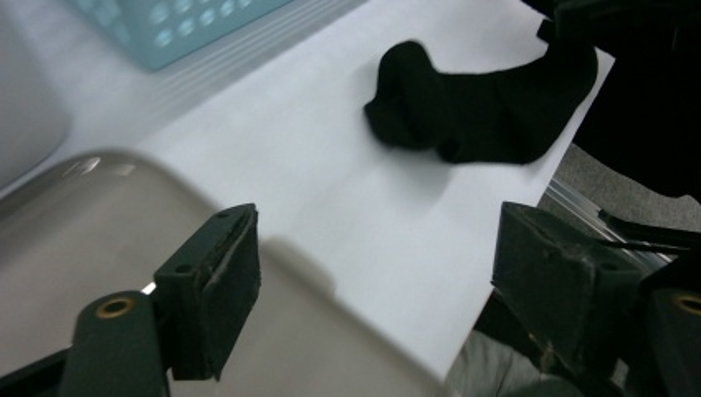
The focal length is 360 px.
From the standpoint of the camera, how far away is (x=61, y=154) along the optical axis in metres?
0.174

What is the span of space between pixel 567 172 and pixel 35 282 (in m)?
1.387

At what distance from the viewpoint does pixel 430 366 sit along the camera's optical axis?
172mm

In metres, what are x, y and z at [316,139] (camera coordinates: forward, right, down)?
(0.217, -0.020, -0.035)

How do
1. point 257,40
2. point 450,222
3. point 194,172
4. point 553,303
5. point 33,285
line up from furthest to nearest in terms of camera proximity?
point 257,40, point 450,222, point 194,172, point 33,285, point 553,303

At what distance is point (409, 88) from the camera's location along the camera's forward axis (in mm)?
231

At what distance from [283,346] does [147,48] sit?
6.71 inches

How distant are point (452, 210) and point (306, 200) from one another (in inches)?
3.50

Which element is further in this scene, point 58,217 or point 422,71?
point 422,71

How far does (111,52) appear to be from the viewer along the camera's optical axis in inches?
8.20

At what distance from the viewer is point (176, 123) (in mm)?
198

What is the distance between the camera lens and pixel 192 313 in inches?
2.50

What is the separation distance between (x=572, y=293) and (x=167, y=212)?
0.169 metres

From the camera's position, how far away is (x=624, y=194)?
48.26 inches

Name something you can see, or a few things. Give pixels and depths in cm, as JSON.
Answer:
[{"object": "sock", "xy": [478, 106], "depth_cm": 26.1}]

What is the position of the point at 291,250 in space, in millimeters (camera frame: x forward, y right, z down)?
(182, -29, 27)

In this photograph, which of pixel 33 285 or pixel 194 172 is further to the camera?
pixel 194 172

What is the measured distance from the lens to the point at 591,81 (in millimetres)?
294
